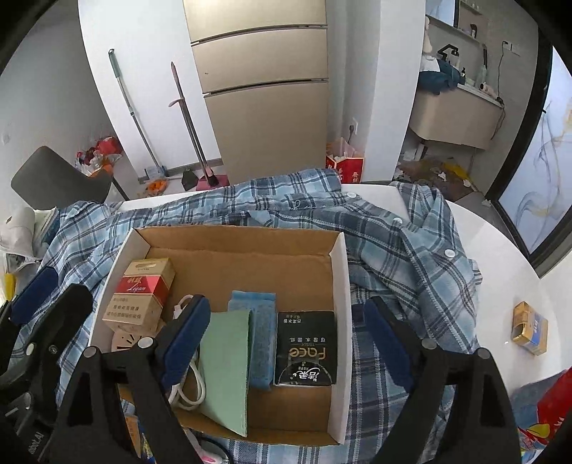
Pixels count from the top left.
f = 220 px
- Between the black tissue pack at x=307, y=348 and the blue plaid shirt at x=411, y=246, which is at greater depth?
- the blue plaid shirt
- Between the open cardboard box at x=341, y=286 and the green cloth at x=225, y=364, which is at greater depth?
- the open cardboard box
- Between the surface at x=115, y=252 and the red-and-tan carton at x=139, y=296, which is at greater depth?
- the surface at x=115, y=252
